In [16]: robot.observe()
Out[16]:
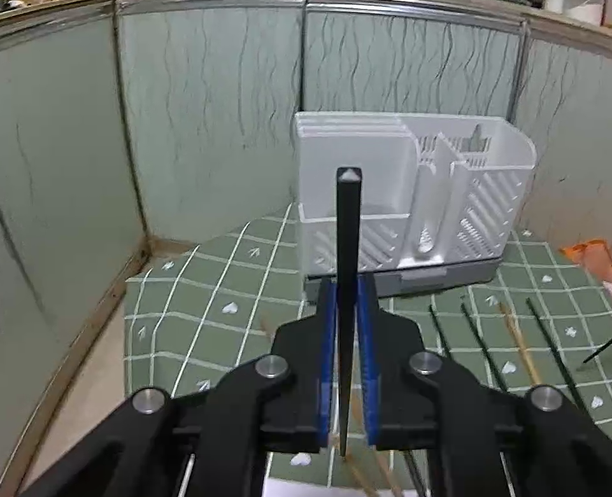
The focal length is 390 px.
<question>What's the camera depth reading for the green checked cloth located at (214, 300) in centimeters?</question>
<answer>~42.2 cm.</answer>
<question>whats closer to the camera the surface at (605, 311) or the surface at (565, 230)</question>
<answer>The surface at (605, 311).</answer>
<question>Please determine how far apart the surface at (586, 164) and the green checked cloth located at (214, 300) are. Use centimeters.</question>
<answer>~85.4 cm.</answer>
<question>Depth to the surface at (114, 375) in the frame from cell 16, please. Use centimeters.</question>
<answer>~83.0 cm.</answer>
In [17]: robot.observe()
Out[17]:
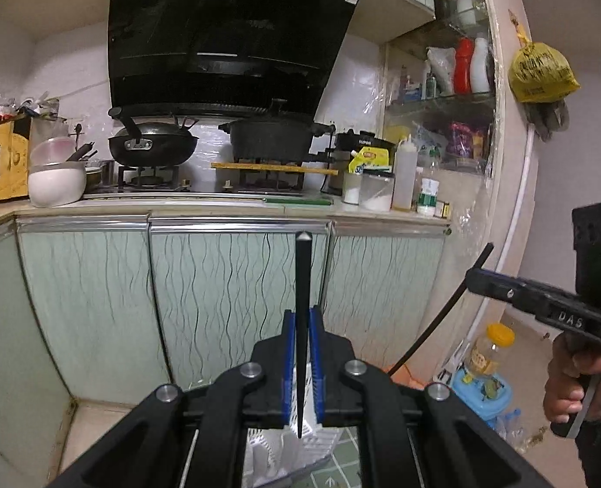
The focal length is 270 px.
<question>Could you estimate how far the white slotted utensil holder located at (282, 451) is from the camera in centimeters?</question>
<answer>~23.5 cm.</answer>
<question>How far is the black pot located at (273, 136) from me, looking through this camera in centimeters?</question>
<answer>~79.1 cm.</answer>
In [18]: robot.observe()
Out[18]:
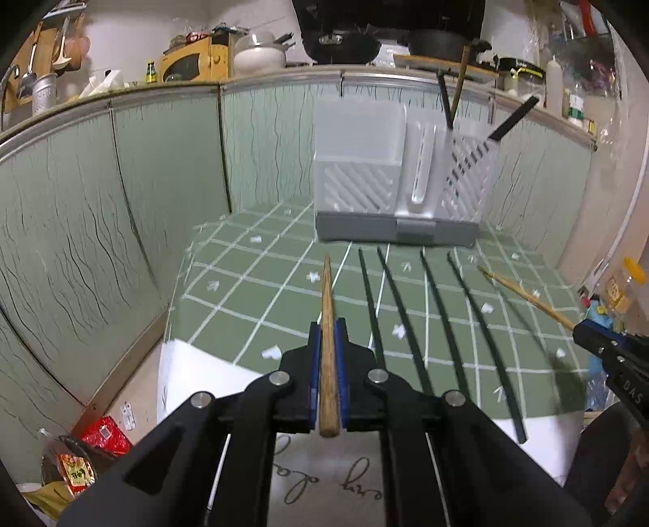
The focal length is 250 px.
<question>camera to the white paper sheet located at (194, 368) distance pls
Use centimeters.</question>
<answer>~16.9 cm.</answer>
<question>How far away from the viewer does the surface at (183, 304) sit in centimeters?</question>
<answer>~22.7 cm.</answer>
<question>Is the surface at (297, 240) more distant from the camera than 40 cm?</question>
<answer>No.</answer>
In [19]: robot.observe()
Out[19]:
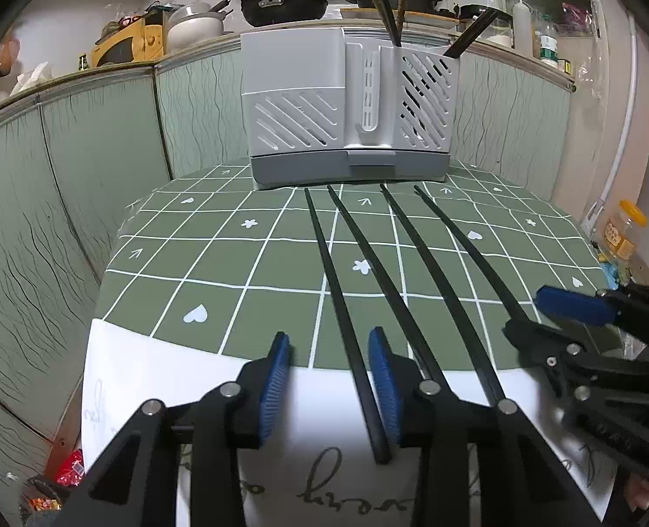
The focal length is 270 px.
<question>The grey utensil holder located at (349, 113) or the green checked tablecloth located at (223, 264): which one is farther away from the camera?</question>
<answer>The grey utensil holder.</answer>
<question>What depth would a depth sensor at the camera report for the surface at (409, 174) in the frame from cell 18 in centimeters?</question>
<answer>~27.6 cm.</answer>
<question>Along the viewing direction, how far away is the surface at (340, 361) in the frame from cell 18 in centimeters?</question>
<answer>~8.8 cm.</answer>
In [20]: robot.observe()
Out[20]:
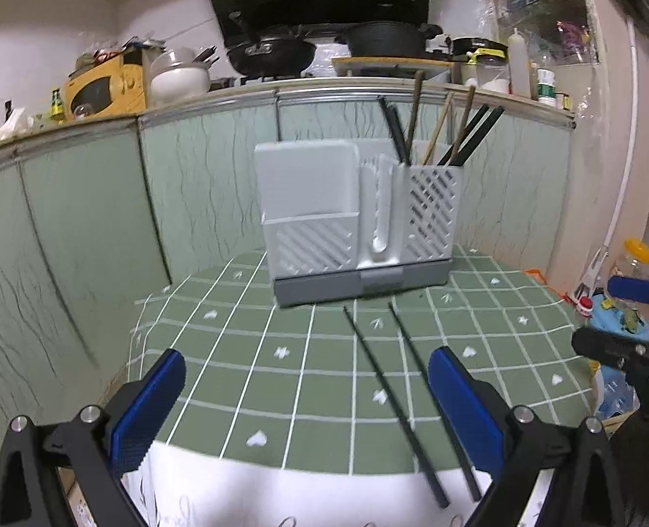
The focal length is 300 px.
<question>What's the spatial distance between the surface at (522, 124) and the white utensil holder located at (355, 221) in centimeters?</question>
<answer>~69.4 cm.</answer>
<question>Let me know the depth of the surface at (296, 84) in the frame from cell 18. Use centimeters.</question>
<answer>~61.7 cm.</answer>
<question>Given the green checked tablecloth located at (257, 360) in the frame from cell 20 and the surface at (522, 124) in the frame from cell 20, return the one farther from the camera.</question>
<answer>The surface at (522, 124) in the frame from cell 20.</answer>
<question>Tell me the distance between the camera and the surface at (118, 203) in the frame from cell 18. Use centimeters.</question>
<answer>~45.9 cm.</answer>
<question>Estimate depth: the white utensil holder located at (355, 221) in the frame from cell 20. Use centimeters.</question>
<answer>~32.0 cm.</answer>
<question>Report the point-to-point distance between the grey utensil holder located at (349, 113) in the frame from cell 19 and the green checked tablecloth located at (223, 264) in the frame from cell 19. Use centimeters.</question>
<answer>~19.9 cm.</answer>
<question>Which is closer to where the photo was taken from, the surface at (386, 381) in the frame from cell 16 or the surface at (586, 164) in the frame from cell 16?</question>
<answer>The surface at (386, 381) in the frame from cell 16.</answer>
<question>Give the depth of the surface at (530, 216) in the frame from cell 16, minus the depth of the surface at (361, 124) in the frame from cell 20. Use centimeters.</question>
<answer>15.1 cm.</answer>
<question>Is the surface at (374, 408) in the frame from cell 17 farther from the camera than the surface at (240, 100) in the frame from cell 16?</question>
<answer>No.</answer>
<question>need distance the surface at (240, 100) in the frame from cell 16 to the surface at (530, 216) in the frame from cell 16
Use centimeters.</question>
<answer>~73.9 cm.</answer>
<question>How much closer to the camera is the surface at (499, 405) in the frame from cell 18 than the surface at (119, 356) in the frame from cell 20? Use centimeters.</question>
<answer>53.5 cm.</answer>
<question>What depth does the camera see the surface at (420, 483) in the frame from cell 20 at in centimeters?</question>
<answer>~15.9 cm.</answer>
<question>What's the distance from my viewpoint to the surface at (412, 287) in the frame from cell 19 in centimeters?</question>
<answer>~15.7 cm.</answer>
